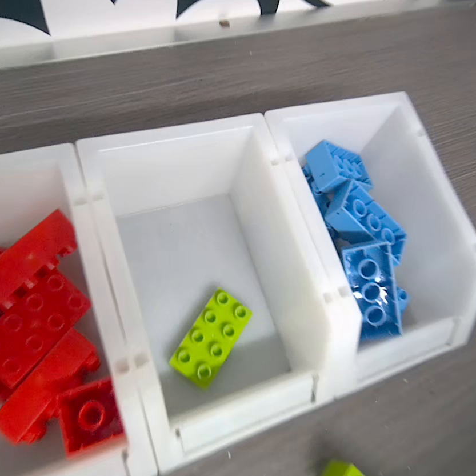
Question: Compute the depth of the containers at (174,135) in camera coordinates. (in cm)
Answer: approx. 23.2cm

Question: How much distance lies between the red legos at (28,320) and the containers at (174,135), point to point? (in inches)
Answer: approx. 5.2in

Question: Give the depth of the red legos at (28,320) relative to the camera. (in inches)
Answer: approx. 8.7in

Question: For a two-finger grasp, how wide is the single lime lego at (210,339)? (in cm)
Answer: approx. 3.1cm

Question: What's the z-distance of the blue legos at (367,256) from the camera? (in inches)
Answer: approx. 10.5in

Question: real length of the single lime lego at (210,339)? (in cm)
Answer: approx. 6.2cm

